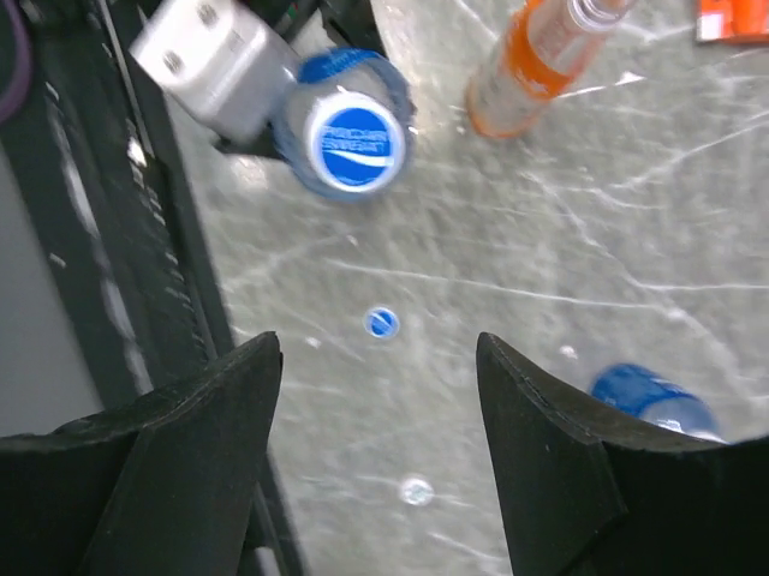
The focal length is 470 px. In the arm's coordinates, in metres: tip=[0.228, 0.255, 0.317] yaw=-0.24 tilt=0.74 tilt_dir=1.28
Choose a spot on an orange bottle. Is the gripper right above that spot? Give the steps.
Orange bottle: pixel (550, 41)
Going straight down, the gripper lands at: (378, 259)
Gap right in the picture: about 0.092 m
Gap up in the picture: about 0.131 m
Picture right, in the arm's axes = (cos(yaw), sin(yaw)) = (cos(-0.24), sin(-0.24)) = (0.971, -0.238)
Picture up, in the arm's axes = (-sin(yaw), cos(yaw)) = (0.238, 0.971)
Move = gap right * picture right + gap up * picture up = 0.092 * (0.971, -0.238) + 0.131 * (0.238, 0.971) = (0.121, 0.105) m
Target = tip + move = (0.228, 0.255) + (0.121, 0.105) = (0.349, 0.360) m
Length of the move = sqrt(0.121^2 + 0.105^2) = 0.160 m
Lined up (within 0.02 m)? 0.160 >= 0.02, so no
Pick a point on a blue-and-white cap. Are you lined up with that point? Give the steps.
Blue-and-white cap: pixel (353, 137)
Going straight down, the gripper lands at: (378, 259)
Gap right in the picture: about -0.007 m
Gap up in the picture: about 0.064 m
Picture right, in the arm's axes = (cos(yaw), sin(yaw)) = (cos(-0.24), sin(-0.24)) = (0.971, -0.238)
Picture up, in the arm's axes = (-sin(yaw), cos(yaw)) = (0.238, 0.971)
Move = gap right * picture right + gap up * picture up = -0.007 * (0.971, -0.238) + 0.064 * (0.238, 0.971) = (0.008, 0.064) m
Target = tip + move = (0.228, 0.255) + (0.008, 0.064) = (0.236, 0.319) m
Length of the move = sqrt(0.008^2 + 0.064^2) = 0.064 m
Lined up (within 0.02 m)? 0.064 >= 0.02, so no
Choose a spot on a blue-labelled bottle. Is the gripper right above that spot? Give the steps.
Blue-labelled bottle: pixel (631, 389)
Going straight down, the gripper lands at: (378, 259)
Gap right in the picture: about 0.180 m
Gap up in the picture: about -0.083 m
Picture right, in the arm's axes = (cos(yaw), sin(yaw)) = (cos(-0.24), sin(-0.24)) = (0.971, -0.238)
Picture up, in the arm's axes = (-sin(yaw), cos(yaw)) = (0.238, 0.971)
Move = gap right * picture right + gap up * picture up = 0.180 * (0.971, -0.238) + (-0.083) * (0.238, 0.971) = (0.155, -0.123) m
Target = tip + move = (0.228, 0.255) + (0.155, -0.123) = (0.383, 0.132) m
Length of the move = sqrt(0.155^2 + (-0.123)^2) = 0.198 m
Lined up (within 0.02 m)? 0.198 >= 0.02, so no
